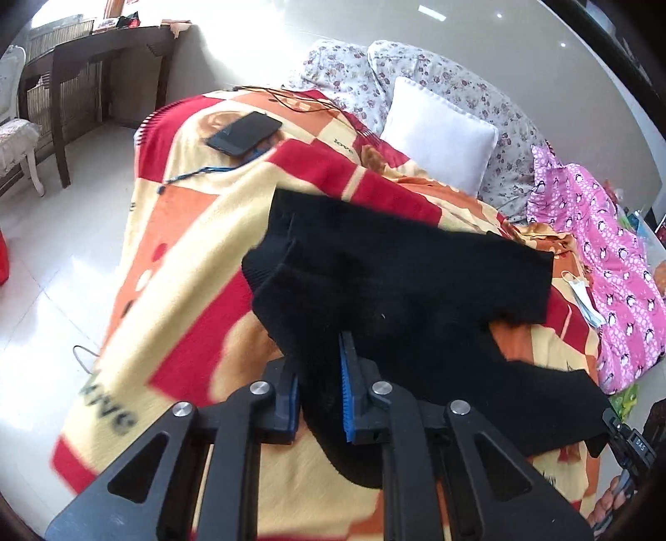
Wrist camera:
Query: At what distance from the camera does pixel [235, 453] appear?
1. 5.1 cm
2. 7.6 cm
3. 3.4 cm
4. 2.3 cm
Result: 1
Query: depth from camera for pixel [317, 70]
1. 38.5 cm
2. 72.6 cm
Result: 2
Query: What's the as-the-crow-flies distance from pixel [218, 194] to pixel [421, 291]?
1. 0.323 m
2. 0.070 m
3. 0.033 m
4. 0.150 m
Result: 1
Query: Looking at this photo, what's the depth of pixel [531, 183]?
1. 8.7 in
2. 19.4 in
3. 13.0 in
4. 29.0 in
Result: 4
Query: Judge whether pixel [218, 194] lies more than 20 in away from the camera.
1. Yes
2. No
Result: 2
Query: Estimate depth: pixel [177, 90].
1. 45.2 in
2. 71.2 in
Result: 1
